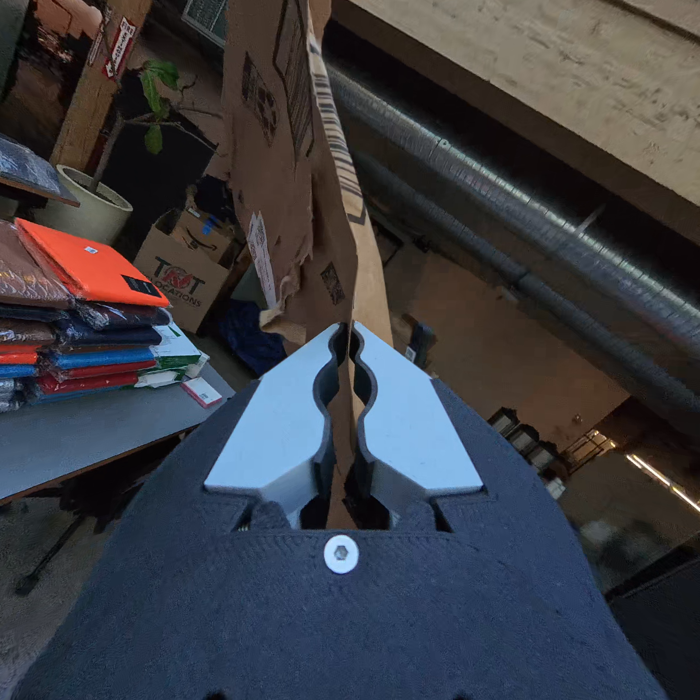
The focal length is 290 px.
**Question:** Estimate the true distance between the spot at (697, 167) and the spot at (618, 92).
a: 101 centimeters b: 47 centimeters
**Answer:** b

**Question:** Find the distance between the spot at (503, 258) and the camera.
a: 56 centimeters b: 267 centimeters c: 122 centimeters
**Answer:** b

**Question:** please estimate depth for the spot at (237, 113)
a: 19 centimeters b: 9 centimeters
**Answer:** a

